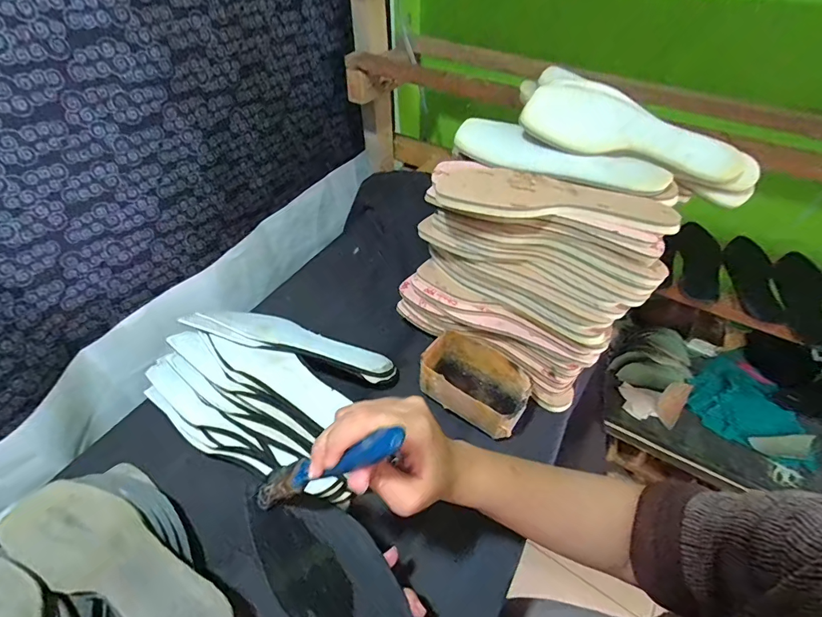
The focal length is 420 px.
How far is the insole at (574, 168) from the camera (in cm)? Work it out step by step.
Opposite edges: (455, 135), (672, 179)
Actual span ≈ 26.1 cm
Apparent span = √((672 - 455)² + (179 - 135)²) = 221 px
Distance from the camera = focal length · actual span / apparent span = 420 · 26.1 / 221 = 49.6 cm
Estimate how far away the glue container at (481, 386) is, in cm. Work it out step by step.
Opposite edges: (422, 353), (522, 415)
Actual span ≈ 14.1 cm
Apparent span = √((522 - 422)² + (415 - 353)²) = 118 px
Distance from the camera = focal length · actual span / apparent span = 420 · 14.1 / 118 = 50.2 cm
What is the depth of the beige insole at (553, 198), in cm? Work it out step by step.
Opposite edges: (431, 180), (679, 227)
Actual span ≈ 25.7 cm
Apparent span = √((679 - 431)² + (227 - 180)²) = 252 px
Distance from the camera = focal length · actual span / apparent span = 420 · 25.7 / 252 = 42.8 cm
